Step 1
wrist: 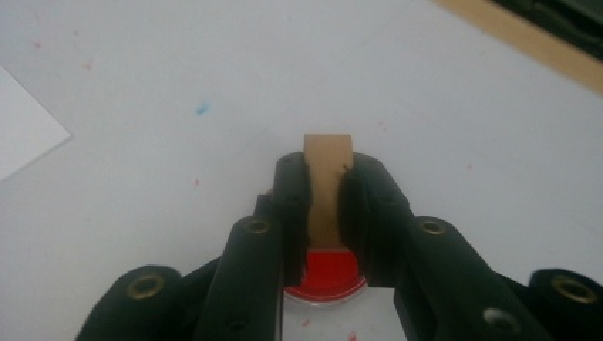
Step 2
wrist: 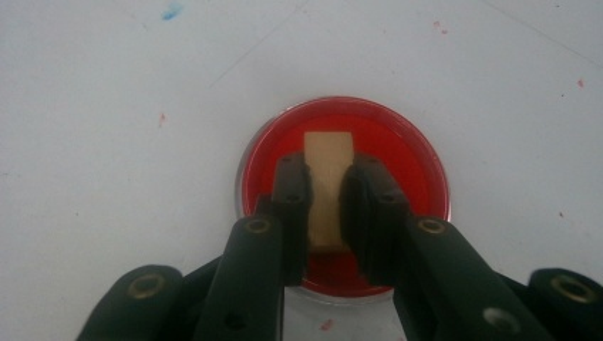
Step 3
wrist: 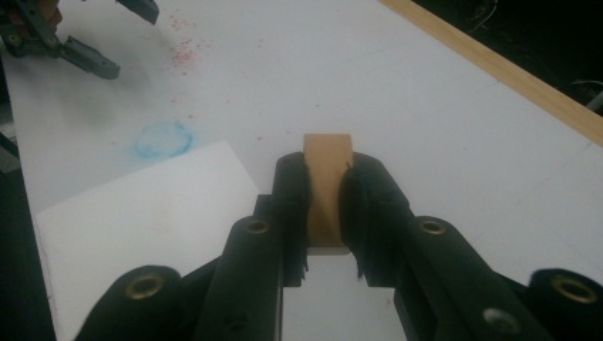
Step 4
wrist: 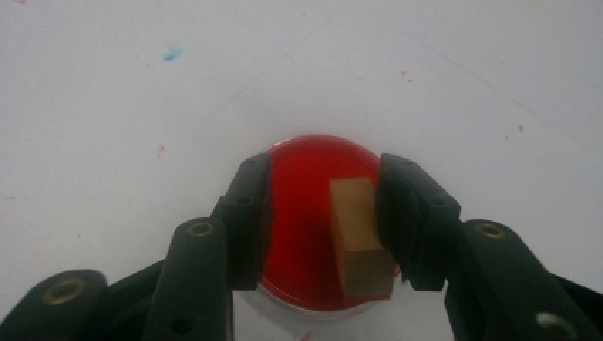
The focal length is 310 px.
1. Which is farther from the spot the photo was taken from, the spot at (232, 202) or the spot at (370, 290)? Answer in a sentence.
Comparing the spot at (370, 290) and the spot at (232, 202), the more distant object is the spot at (370, 290).
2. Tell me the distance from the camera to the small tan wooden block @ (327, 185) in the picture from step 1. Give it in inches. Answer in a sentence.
Relative to the camera, the small tan wooden block @ (327, 185) in the picture from step 1 sits at a depth of 3.9 in.
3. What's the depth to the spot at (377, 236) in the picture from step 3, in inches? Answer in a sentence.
From where the picture was taken, the spot at (377, 236) in the picture from step 3 is about 3.0 in away.
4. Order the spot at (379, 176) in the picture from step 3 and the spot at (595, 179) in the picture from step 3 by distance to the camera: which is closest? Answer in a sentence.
Looking at the spot at (379, 176) in the picture from step 3 and the spot at (595, 179) in the picture from step 3, what sits nearer the lens is the spot at (379, 176) in the picture from step 3.
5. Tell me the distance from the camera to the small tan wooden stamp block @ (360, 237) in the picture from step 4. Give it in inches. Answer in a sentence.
The small tan wooden stamp block @ (360, 237) in the picture from step 4 sits 3.5 in from the camera.
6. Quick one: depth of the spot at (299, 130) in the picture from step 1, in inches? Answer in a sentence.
The distance from the camera to the spot at (299, 130) in the picture from step 1 is 9.2 in.
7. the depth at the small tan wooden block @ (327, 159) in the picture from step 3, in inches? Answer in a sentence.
In camera coordinates, the small tan wooden block @ (327, 159) in the picture from step 3 has a depth of 3.9 in.
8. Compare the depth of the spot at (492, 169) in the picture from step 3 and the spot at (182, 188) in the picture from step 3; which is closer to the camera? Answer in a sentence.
Of the spot at (492, 169) in the picture from step 3 and the spot at (182, 188) in the picture from step 3, the shallower in depth is the spot at (182, 188) in the picture from step 3.
